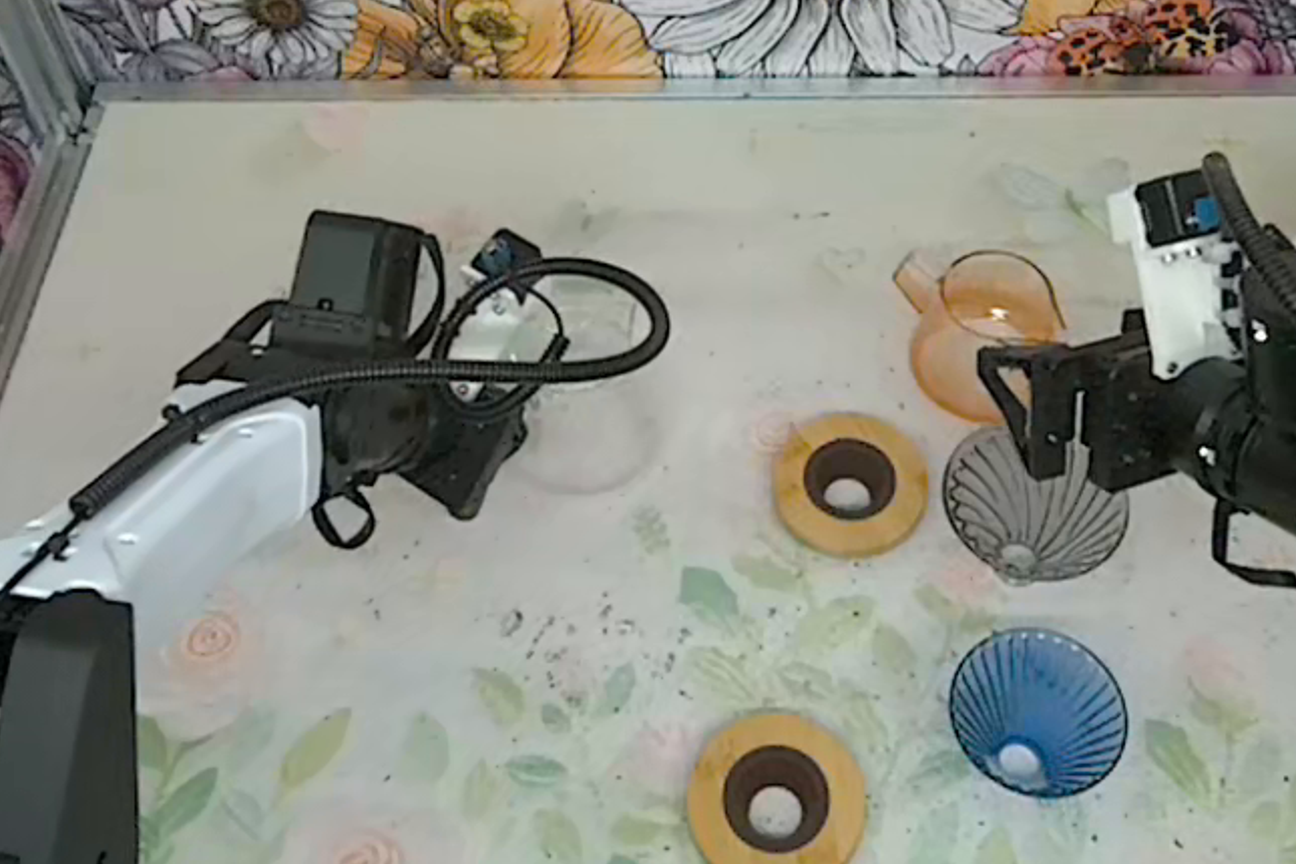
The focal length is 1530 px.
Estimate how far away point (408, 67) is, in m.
1.277
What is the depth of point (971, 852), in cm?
86.0
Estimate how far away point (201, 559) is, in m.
0.574
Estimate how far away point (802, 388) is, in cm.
105.9
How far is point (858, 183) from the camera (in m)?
1.173
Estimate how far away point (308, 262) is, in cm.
74.5
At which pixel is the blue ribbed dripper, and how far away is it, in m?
(1045, 720), 0.870 m
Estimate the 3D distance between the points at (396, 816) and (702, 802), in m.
0.180
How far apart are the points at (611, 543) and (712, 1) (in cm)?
45.1
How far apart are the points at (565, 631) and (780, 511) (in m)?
0.155
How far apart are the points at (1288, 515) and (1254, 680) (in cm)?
33.4
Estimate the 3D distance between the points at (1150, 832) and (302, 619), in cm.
52.1
